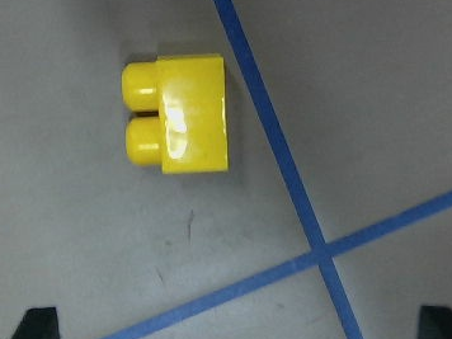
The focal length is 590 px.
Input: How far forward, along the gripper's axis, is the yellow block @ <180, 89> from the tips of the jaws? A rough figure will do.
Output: 16 cm.
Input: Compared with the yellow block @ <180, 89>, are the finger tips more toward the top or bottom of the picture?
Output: Bottom.
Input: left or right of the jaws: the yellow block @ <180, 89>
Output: Left.
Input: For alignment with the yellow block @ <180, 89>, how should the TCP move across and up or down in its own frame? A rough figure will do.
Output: 2 cm left, 5 cm up.
